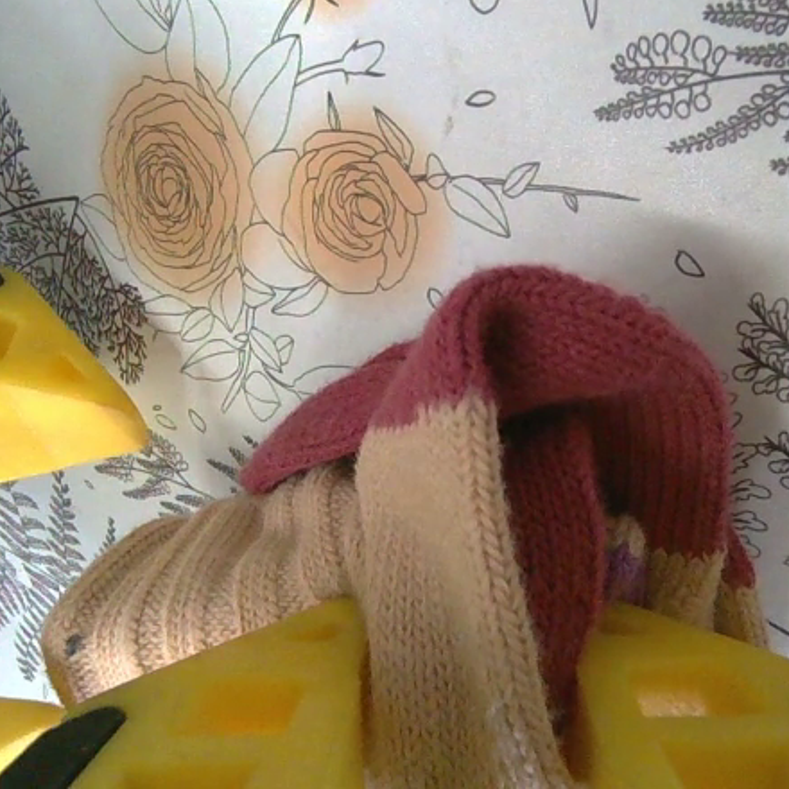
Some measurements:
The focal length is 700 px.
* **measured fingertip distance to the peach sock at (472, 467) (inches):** 1.7
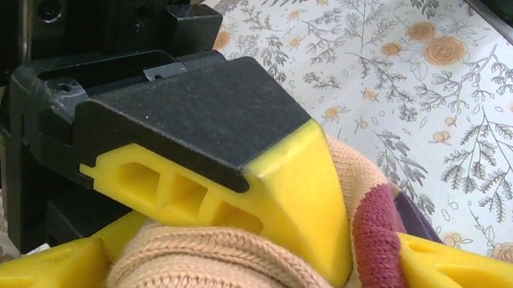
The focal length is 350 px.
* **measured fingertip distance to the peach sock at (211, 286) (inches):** 1.3
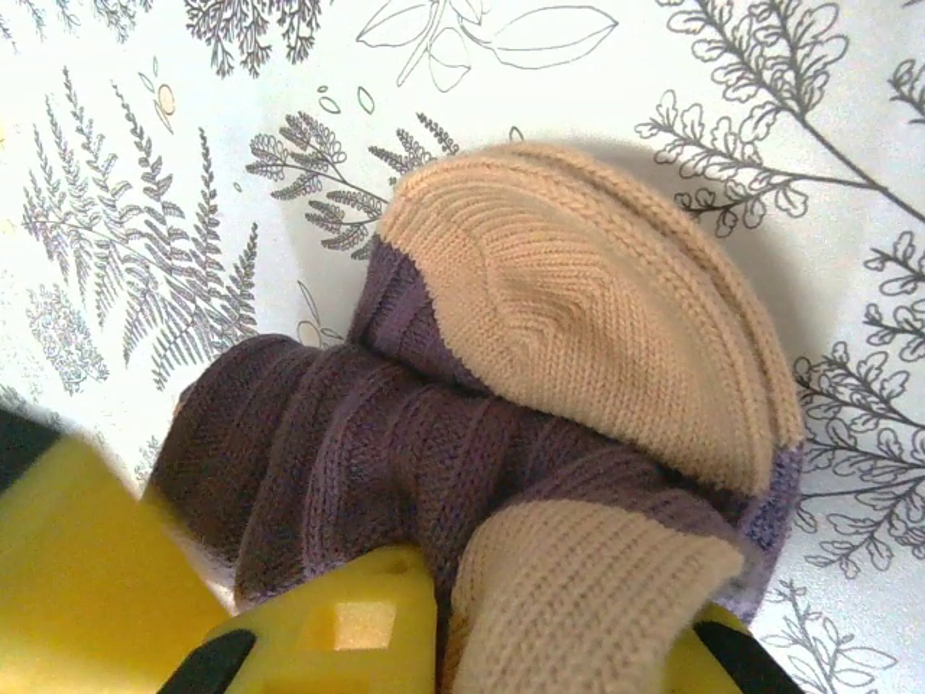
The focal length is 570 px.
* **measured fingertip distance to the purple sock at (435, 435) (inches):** 0.9
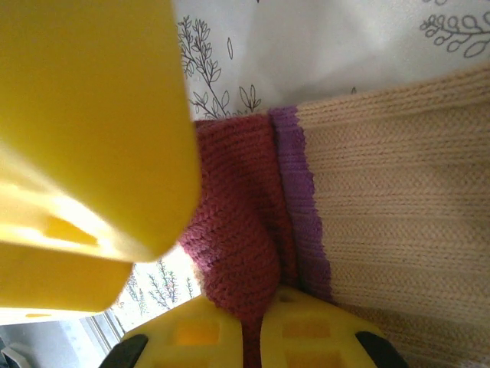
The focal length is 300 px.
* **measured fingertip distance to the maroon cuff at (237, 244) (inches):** 1.2
